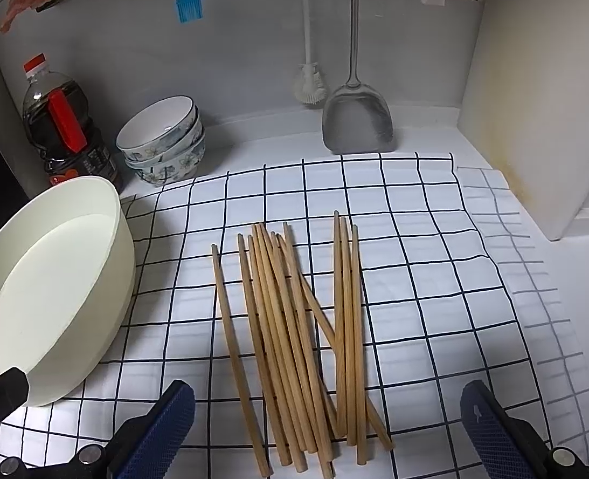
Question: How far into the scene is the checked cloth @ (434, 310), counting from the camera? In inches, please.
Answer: About 10.6 inches.

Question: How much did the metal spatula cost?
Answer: I can't tell the spatula's price from a photo.

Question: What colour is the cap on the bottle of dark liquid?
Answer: The cap is red.

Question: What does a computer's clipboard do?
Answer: It temporarily holds something you have copied or cut so you can paste it elsewhere.

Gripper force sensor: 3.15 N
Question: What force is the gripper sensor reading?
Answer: 3.15 N

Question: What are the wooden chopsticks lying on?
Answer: They are lying on a white cloth with a dark grid pattern.

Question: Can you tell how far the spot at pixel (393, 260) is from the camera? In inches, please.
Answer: About 12.3 inches.

